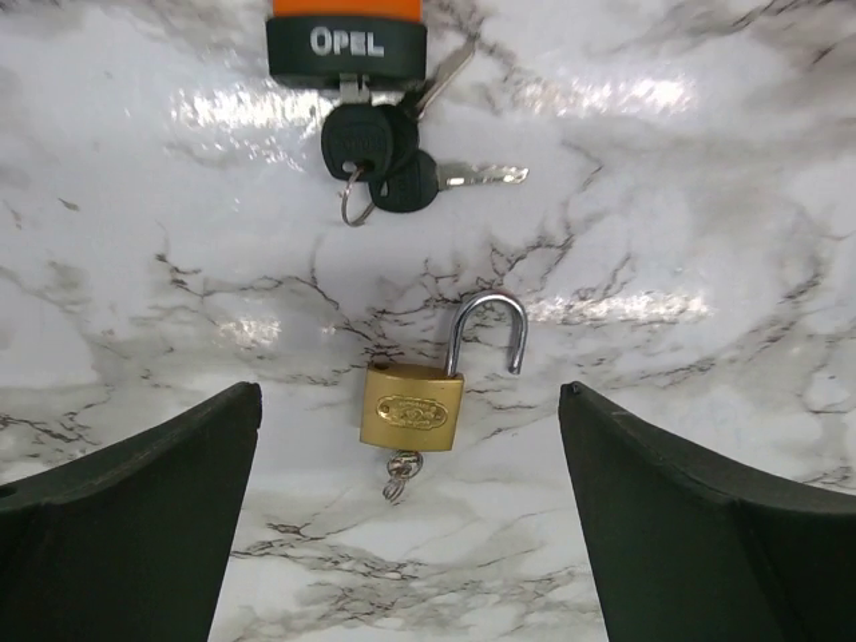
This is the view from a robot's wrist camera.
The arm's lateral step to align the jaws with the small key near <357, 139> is 0.6 inches to the left.
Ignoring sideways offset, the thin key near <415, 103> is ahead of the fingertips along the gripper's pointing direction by 3.3 inches.
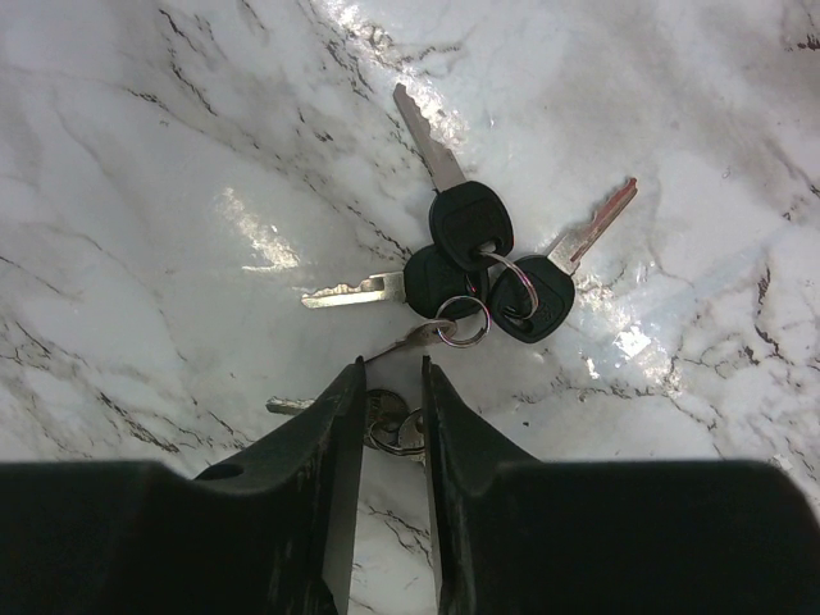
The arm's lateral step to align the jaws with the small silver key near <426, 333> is 0.4 inches to the right.
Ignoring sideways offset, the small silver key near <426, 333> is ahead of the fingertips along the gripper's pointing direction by 0.3 inches.
